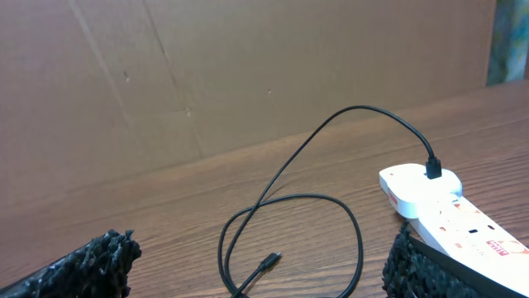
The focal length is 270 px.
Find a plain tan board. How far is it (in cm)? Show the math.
Pixel: (300, 58)
Opposite edges: (176, 77), (484, 77)
Size in the image = 484 − 176 = 308 px
True size ≈ 68.0 cm
Depth = focal length × true size ÷ size in the image = 270 × 68.0 ÷ 308 = 59.6 cm
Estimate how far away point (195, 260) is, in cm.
35.8
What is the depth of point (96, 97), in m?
0.598
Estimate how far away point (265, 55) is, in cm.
56.4
